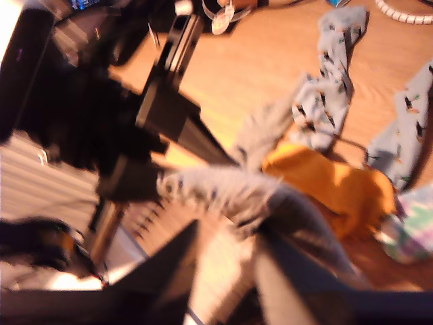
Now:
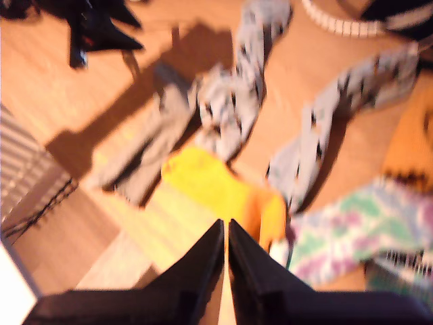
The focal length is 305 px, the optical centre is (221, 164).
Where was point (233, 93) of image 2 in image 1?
[322, 93]
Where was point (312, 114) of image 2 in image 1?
[406, 99]
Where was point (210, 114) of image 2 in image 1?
[303, 113]
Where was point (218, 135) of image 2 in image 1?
[312, 130]
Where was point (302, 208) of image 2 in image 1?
[409, 185]
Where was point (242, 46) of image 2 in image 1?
[325, 53]
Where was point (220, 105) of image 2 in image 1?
[311, 105]
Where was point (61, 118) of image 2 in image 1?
hidden
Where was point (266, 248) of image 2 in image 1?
[376, 224]
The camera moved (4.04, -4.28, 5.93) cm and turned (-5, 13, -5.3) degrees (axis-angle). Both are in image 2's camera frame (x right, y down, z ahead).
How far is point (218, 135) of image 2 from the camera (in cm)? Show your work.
Match in image 1: (312, 130)
Lens distortion: small
Corrected for the turn = (312, 130) rotated by (5, -13, 5.3) degrees = (245, 110)
Shift in x = 245 - 218 = 27 px
Pixels from centre = 245 - 221 = 24 px
Depth = (focal length * move right - pixels from centre * move ahead) / shift = (305 * 4.04 - 24 * 5.93) / 27 = (1232.2 - 142.32) / 27 = 1089.88 / 27 = 40.4 cm
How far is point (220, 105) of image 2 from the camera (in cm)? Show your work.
Match in image 1: (311, 105)
Lens distortion: small
Corrected for the turn = (311, 105) rotated by (5, -13, 5.3) degrees = (246, 85)
Shift in x = 246 - 220 = 26 px
Pixels from centre = 246 - 221 = 25 px
Depth = (focal length * move right - pixels from centre * move ahead) / shift = (305 * 4.04 - 25 * 5.93) / 26 = (1232.2 - 148.25) / 26 = 1083.95 / 26 = 41.7 cm
